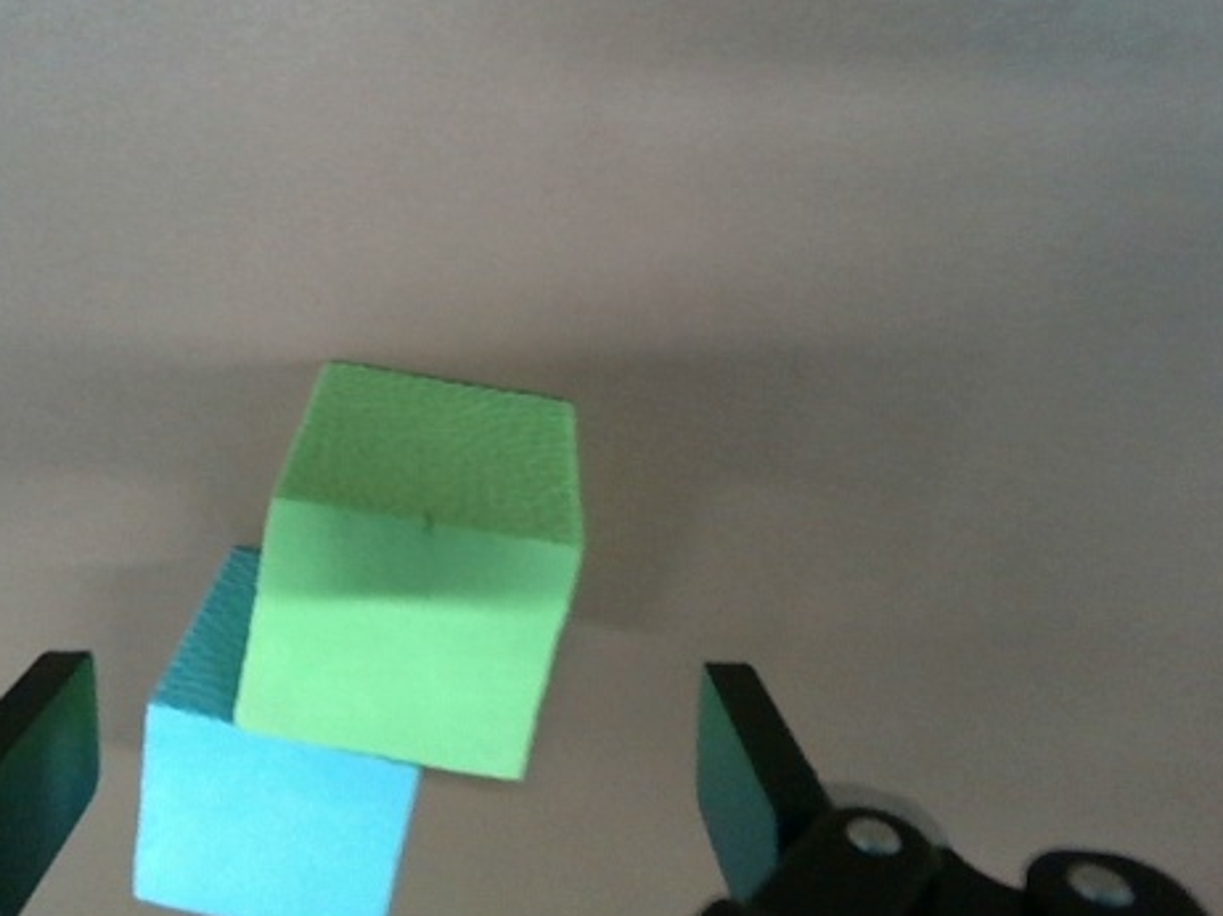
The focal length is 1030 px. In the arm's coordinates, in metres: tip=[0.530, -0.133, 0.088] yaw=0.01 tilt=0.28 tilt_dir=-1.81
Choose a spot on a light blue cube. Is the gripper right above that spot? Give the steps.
Light blue cube: pixel (271, 832)
Where the gripper would land: (421, 586)
Error right in the picture ≈ -0.036 m
Error up in the picture ≈ -0.068 m
Picture right, in the arm's axes = (cos(yaw), sin(yaw)) = (cos(0.01), sin(0.01)) = (1.000, 0.010)
Picture up, in the arm's axes = (-sin(yaw), cos(yaw)) = (-0.010, 1.000)
Move = error right * picture right + error up * picture up = -0.036 * (1.000, 0.010) + (-0.068) * (-0.010, 1.000) = (-0.035, -0.068) m
Target = tip + move = (0.530, -0.133) + (-0.035, -0.068) = (0.495, -0.201) m
Distance to move = sqrt((-0.035)^2 + (-0.068)^2) = 0.076 m
Lined up (within 0.02 m)? 0.076 >= 0.02, so no
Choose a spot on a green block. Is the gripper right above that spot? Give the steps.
Green block: pixel (422, 551)
Where the gripper would land: (421, 586)
Error right in the picture ≈ 0.000 m
Error up in the picture ≈ 0.008 m
Picture right, in the arm's axes = (cos(yaw), sin(yaw)) = (cos(0.01), sin(0.01)) = (1.000, 0.010)
Picture up, in the arm's axes = (-sin(yaw), cos(yaw)) = (-0.010, 1.000)
Move = error right * picture right + error up * picture up = 0.000 * (1.000, 0.010) + 0.008 * (-0.010, 1.000) = (0.000, 0.008) m
Target = tip + move = (0.530, -0.133) + (0.000, 0.008) = (0.530, -0.125) m
Distance to move = sqrt(0.000^2 + 0.008^2) = 0.008 m
Lined up (within 0.02 m)? 0.008 < 0.02, so yes
